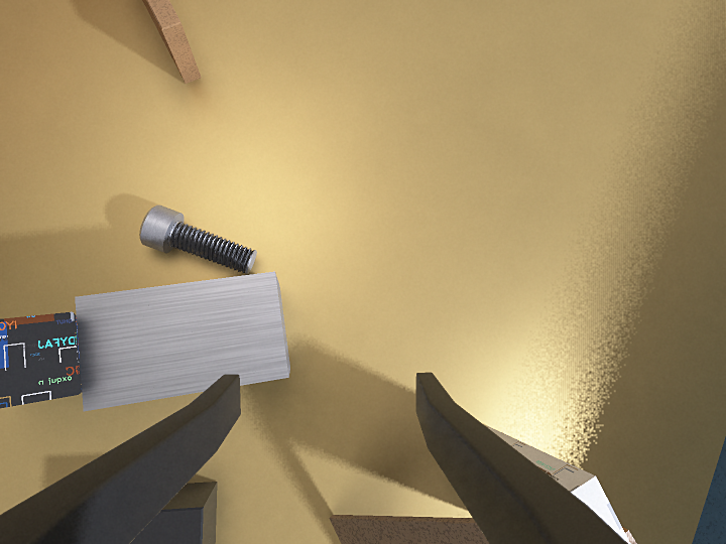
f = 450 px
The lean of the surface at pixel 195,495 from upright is 0 deg.
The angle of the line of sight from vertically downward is 12 deg.
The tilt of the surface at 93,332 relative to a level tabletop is 0 deg.
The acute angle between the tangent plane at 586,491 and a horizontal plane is 0 deg.
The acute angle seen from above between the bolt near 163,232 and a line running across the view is 20 deg.
